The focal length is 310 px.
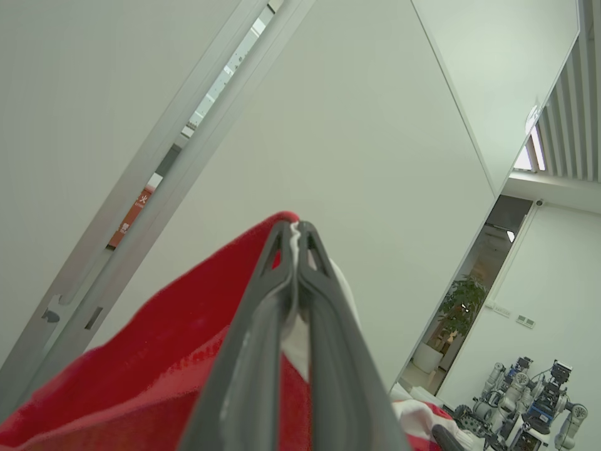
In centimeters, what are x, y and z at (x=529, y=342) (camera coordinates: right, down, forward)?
(227.0, 116.3, 311.6)

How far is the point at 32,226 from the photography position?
32.2cm

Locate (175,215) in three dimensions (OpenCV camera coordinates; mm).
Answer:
(-175, -15, 422)

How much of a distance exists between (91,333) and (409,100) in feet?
2.266

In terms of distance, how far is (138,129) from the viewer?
1.179 feet

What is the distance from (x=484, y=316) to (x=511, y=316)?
241 millimetres

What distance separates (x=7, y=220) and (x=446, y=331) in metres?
4.588

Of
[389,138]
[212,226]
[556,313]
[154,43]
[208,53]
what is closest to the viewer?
[154,43]

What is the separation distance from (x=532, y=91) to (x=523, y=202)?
337.3cm

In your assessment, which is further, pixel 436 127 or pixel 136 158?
pixel 436 127

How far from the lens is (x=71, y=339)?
1.262ft

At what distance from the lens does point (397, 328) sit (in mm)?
914

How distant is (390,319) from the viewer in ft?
2.856

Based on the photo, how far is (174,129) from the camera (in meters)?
0.386

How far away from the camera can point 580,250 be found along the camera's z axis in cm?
320.9

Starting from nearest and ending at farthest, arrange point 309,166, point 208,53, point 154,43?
point 154,43 → point 208,53 → point 309,166

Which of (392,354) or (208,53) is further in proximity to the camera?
(392,354)

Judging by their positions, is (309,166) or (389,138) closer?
(309,166)

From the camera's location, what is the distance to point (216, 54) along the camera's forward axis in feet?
1.278

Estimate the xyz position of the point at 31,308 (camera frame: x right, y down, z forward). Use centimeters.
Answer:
(-32.4, 10.1, 34.6)

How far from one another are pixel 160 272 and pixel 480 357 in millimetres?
3758

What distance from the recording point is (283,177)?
51.1 centimetres

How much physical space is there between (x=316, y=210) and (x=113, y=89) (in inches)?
14.58
